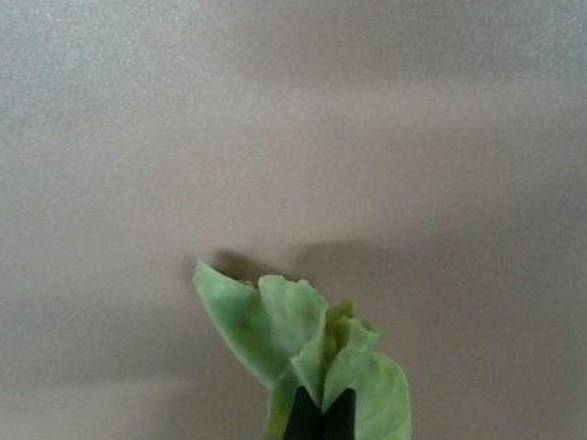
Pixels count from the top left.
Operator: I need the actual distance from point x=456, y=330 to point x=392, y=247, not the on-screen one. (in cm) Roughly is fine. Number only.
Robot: 4
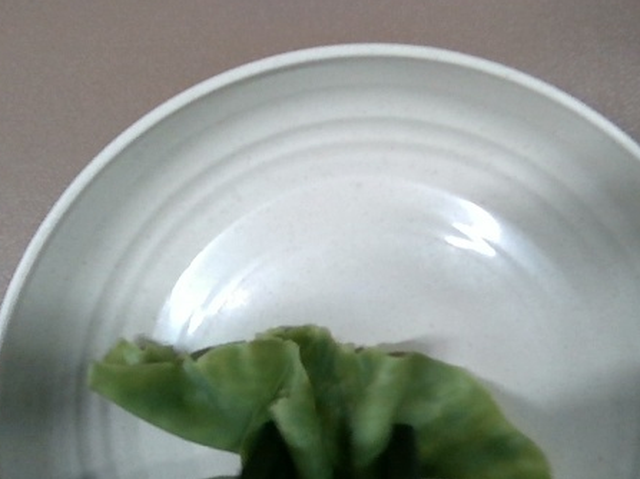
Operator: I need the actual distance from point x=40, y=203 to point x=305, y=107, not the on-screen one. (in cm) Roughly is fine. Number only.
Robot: 9
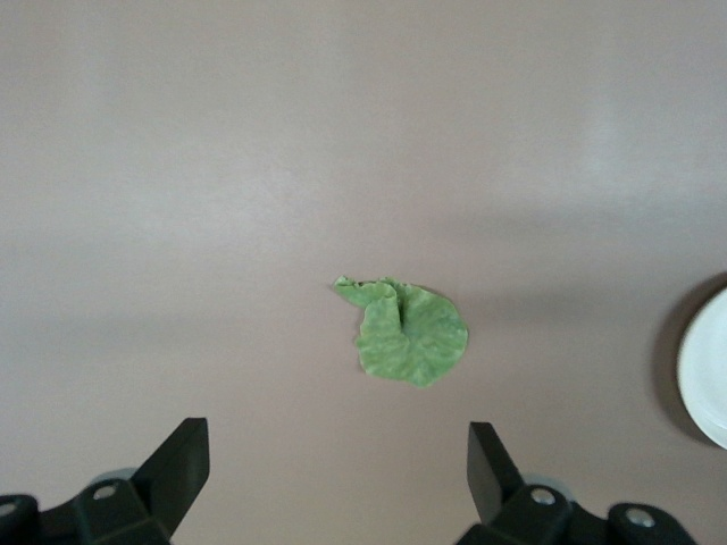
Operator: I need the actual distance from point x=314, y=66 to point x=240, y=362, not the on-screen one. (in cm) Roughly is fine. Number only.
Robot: 31
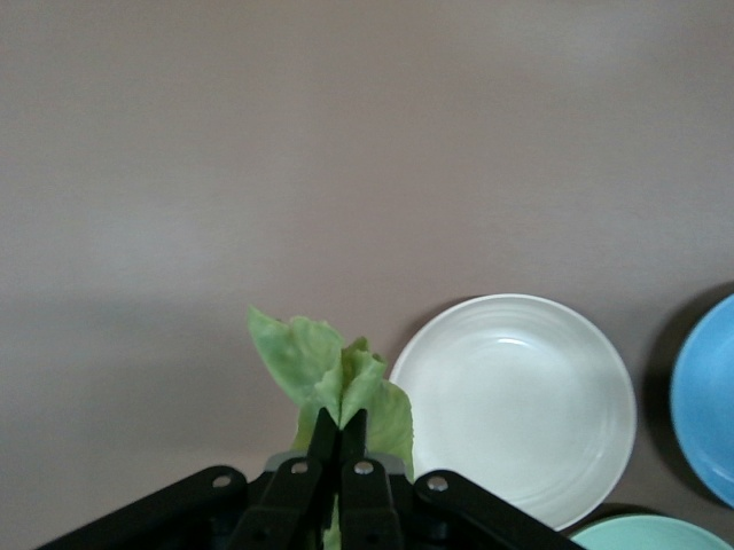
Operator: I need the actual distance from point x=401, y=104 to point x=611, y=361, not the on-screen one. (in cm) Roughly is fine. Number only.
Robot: 27
